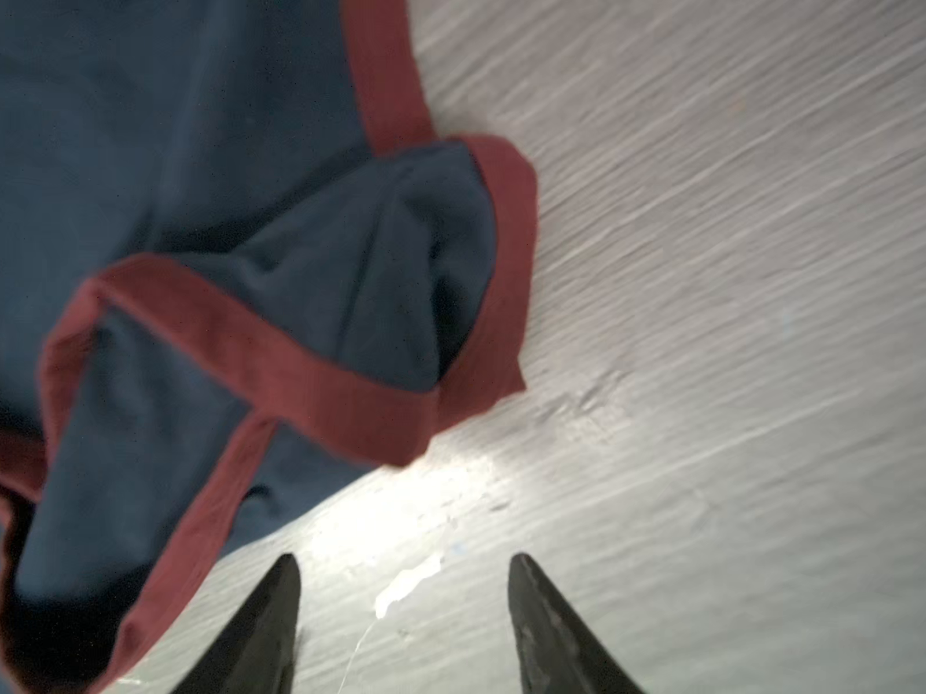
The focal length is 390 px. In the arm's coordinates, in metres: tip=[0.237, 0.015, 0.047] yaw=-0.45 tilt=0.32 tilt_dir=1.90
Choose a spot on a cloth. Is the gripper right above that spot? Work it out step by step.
Cloth: at (205, 276)
Where the gripper would land: (435, 481)
Offset right in the image: about -0.053 m
Offset up in the image: about 0.064 m
Image right, in the arm's axes = (cos(yaw), sin(yaw)) = (cos(-0.45), sin(-0.45)) = (0.900, -0.435)
Image up, in the arm's axes = (-sin(yaw), cos(yaw)) = (0.435, 0.900)
Move = offset right * image right + offset up * image up = -0.053 * (0.900, -0.435) + 0.064 * (0.435, 0.900) = (-0.020, 0.081) m
Target = tip + move = (0.237, 0.015) + (-0.020, 0.081) = (0.217, 0.096) m
Length of the move = sqrt((-0.020)^2 + 0.081^2) = 0.083 m
Lined up (within 0.02 m)? 0.083 >= 0.02, so no
